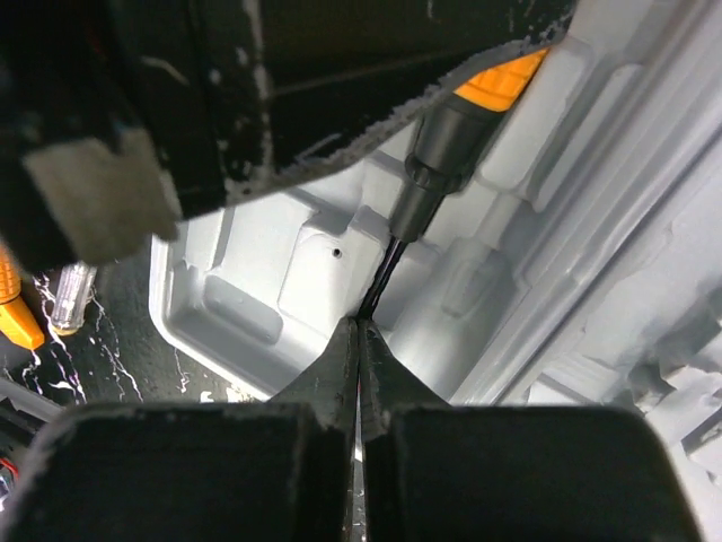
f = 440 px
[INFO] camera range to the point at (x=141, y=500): 1.2 inches
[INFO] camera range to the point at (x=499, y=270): 5.0 inches
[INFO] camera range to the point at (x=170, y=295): 6.6 inches
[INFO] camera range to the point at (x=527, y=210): 4.6 inches
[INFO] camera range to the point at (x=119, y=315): 8.9 inches
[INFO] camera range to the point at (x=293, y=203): 5.7 inches
